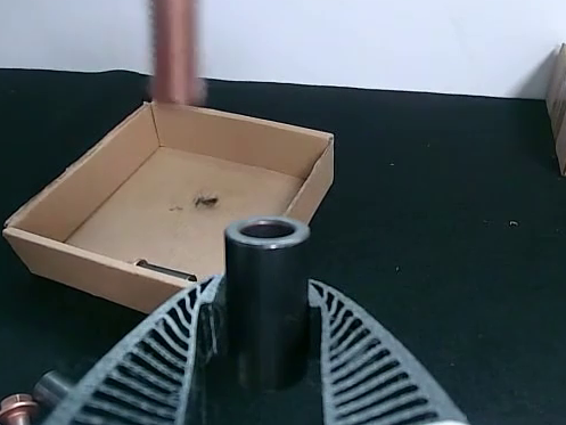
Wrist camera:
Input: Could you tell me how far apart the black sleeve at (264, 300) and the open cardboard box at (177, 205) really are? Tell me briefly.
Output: Somewhere around 273 millimetres.
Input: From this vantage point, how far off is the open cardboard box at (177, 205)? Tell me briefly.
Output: Maybe 377 millimetres.
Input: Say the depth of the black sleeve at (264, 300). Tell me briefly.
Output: Its depth is about 115 millimetres.
